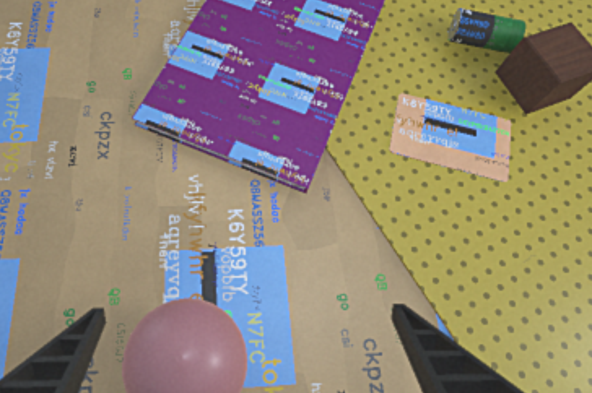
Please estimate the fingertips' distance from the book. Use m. About 0.265m straight-line.
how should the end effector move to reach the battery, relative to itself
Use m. To get to the battery: 0.185m to the right, 0.049m up and 0.278m forward.
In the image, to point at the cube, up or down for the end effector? In the picture, up.
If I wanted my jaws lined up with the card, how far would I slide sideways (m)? Looks like 0.152m to the right.
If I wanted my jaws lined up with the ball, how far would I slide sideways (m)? From here, 0.030m to the left.
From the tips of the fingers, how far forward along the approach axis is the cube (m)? 0.228m.
